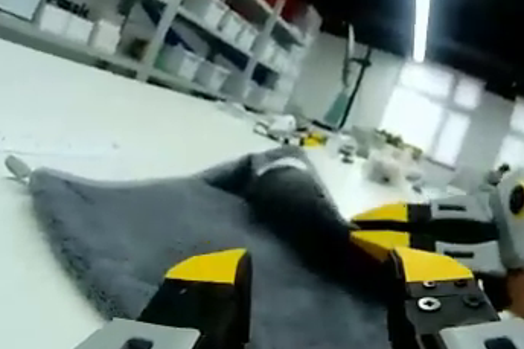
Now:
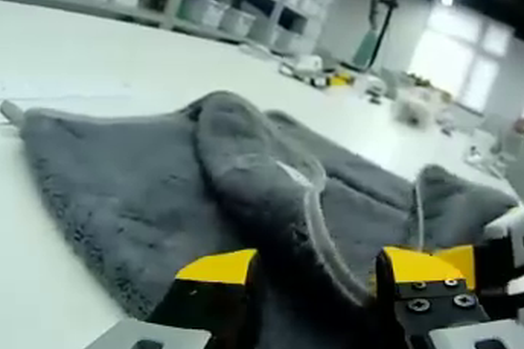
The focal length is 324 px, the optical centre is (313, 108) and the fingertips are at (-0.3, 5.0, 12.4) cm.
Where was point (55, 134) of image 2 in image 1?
[65, 196]
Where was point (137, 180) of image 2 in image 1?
[147, 245]
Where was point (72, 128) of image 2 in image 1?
[80, 191]
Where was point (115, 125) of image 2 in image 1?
[118, 189]
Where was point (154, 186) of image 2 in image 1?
[163, 251]
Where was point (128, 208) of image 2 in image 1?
[144, 271]
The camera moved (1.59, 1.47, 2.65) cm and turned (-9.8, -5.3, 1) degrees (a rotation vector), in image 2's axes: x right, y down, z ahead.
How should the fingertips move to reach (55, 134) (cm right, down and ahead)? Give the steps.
Same point in image 1: (65, 196)
Lens distortion: noticeable, but triangulation still works here
With the camera's turn undone = (65, 196) rotated by (9.8, 5.3, -1) degrees = (117, 139)
Parallax in x = 117 - 55 = 62 px
Pixels from centre = 117 - 313 = -196 px
Depth = (focal length × move right - pixels from centre × move ahead) / parallax = (324 × 1.59 - (-196) × 2.65) / 62 = (515.16 - (-519.4)) / 62 = 1034.56 / 62 = 16.7 cm
Right of the camera ≈ -17.5 cm
Down from the camera ≈ 1.8 cm
Offset = (right, down, depth) - fingertips = (-17.5, 1.8, 16.7) - (-0.3, 5.0, 12.4) = (-17.2, -3.2, 4.3) cm
Is that point where the fingertips would close? no
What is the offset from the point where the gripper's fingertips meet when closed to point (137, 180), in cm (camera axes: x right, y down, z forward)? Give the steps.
Same point in image 1: (147, 245)
Lens distortion: too large to triangulate
Depth by eye ≈ 17.3 cm
Right of the camera ≈ -10.7 cm
Down from the camera ≈ 4.4 cm
Offset = (right, down, depth) - fingertips = (-10.7, 4.4, 17.3) - (-0.3, 5.0, 12.4) = (-10.4, -0.6, 4.9) cm
Is that point where the fingertips would close? no
